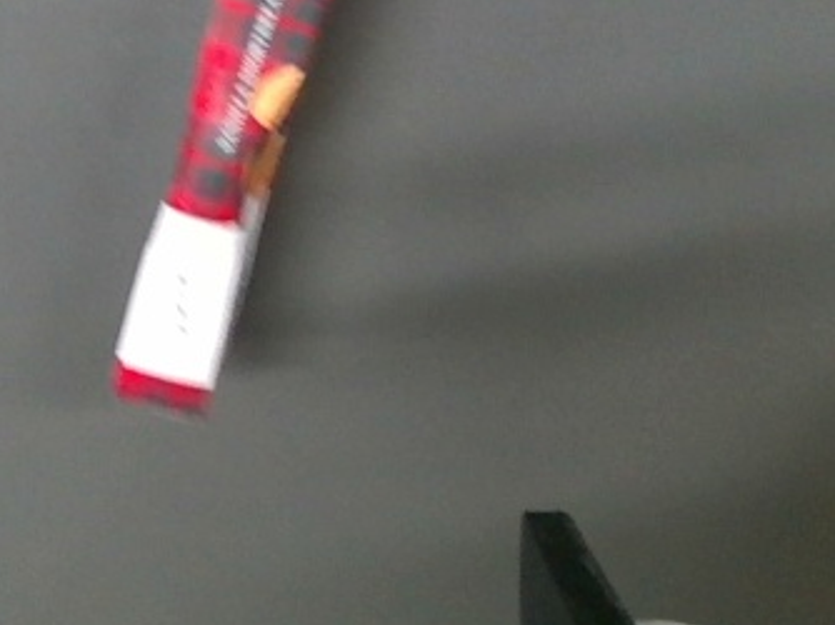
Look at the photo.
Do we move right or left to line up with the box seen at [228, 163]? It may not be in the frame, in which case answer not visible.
left
